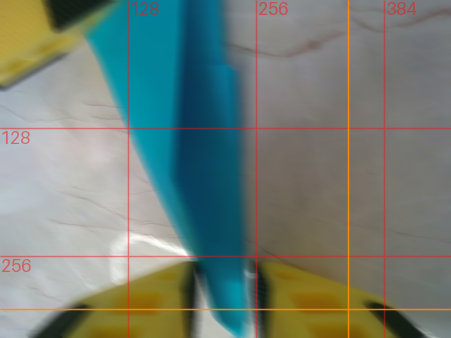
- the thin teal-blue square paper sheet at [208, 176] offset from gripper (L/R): left: 6 mm
